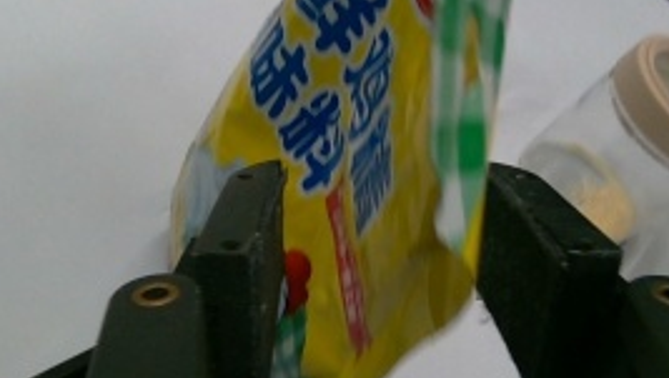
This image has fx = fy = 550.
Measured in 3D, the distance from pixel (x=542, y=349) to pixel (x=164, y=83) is 10 inches.
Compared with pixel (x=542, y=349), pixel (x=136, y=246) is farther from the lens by 6 inches.
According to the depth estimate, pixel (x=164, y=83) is 11 inches from the camera.
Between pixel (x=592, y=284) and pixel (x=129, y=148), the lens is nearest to pixel (x=592, y=284).
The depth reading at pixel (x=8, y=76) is 10 inches.
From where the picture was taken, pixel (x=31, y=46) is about 10 inches away.
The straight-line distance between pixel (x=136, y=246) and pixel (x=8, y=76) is 4 inches.
